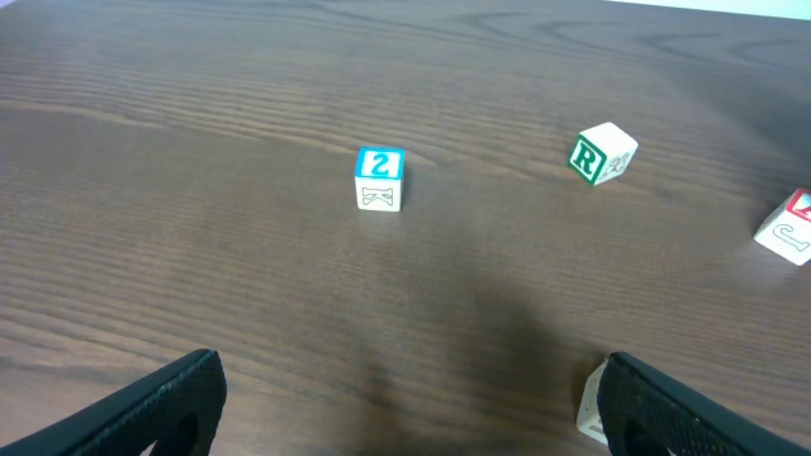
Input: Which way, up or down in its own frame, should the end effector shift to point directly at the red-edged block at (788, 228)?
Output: Down.
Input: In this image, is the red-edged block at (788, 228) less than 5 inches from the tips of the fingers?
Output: No.
